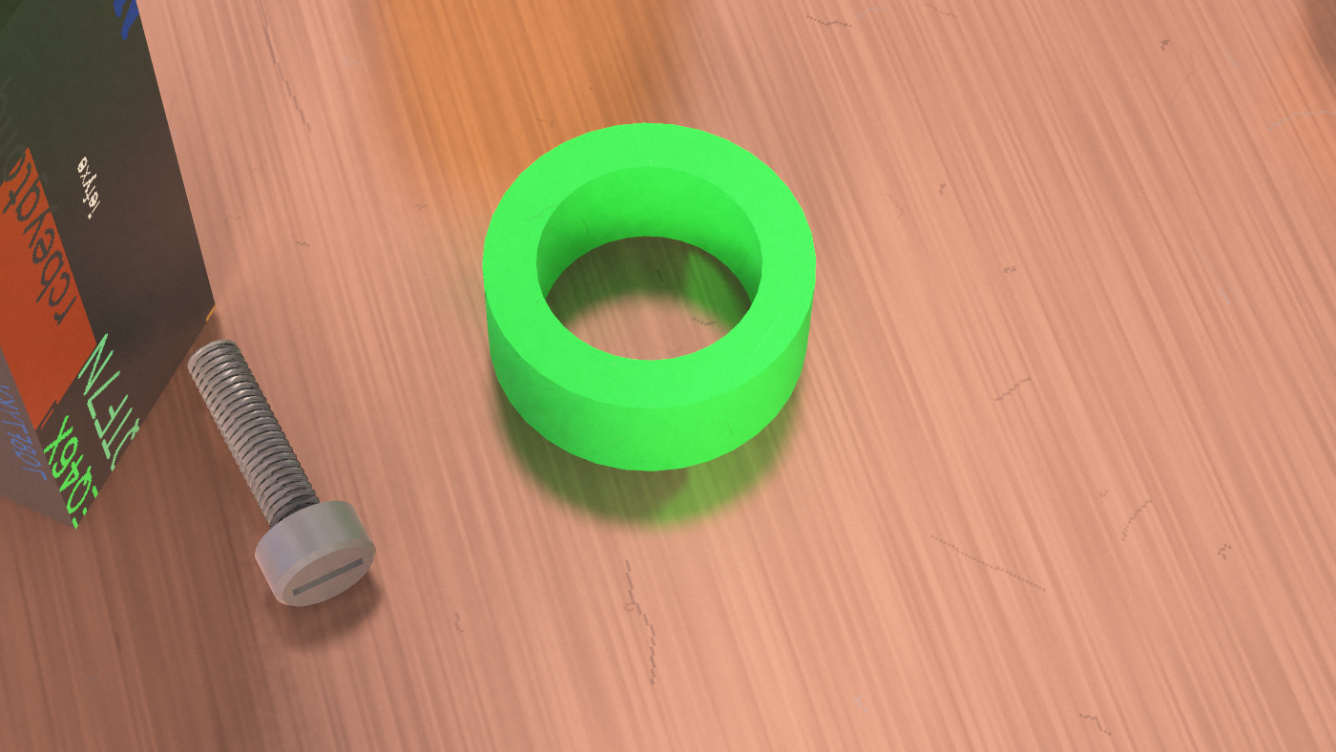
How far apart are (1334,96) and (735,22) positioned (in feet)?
0.309

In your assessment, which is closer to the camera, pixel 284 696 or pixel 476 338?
pixel 284 696

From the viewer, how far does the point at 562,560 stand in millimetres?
376

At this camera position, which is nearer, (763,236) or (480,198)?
(763,236)

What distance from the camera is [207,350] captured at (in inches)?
14.94

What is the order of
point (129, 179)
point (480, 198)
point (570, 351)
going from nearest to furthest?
point (129, 179), point (570, 351), point (480, 198)

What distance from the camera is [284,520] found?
362mm

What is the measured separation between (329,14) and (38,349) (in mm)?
100

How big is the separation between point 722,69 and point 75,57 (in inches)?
4.98

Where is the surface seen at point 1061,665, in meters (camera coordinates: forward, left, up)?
(0.370, -0.054, -0.040)

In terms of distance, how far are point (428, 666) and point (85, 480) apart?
2.16 inches

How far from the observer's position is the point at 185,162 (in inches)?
16.04

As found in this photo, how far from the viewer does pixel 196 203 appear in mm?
404

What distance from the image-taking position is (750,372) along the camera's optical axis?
14.56 inches

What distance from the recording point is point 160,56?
0.417 m

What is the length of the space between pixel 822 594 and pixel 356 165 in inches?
3.89

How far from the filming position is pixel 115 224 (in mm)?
349

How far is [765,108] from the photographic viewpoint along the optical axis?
16.30 inches

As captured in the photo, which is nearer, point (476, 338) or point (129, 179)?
point (129, 179)

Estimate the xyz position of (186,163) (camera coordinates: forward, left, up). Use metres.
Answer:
(0.407, 0.073, 0.032)

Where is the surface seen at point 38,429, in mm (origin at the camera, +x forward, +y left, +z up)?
(351, 83, -7)

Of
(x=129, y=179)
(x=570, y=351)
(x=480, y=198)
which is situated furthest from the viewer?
(x=480, y=198)
